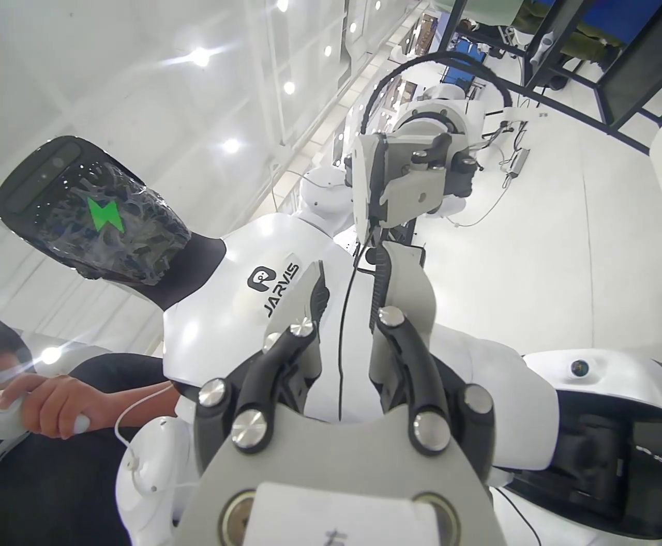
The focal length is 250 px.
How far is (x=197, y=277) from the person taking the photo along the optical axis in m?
0.34

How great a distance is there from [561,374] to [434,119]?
865 millimetres

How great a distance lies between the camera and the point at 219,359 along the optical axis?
0.907 feet

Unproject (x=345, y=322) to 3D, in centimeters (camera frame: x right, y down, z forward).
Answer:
(1.2, 8.7, 33.5)

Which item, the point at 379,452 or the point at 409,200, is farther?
the point at 409,200

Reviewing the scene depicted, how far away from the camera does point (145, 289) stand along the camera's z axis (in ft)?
1.15

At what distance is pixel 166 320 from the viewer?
0.35 m

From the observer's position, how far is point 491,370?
0.38m

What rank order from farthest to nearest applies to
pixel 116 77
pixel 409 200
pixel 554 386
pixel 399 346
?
1. pixel 116 77
2. pixel 554 386
3. pixel 409 200
4. pixel 399 346

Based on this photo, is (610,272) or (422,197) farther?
(610,272)

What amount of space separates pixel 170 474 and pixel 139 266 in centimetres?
25.7

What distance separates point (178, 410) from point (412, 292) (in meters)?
0.38

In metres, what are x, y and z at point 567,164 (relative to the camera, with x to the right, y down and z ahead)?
(1.648, -0.675, 1.701)

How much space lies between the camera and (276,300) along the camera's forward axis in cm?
28.8

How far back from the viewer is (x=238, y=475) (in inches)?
1.91

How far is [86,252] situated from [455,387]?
0.42 m

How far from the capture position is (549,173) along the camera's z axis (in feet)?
6.11
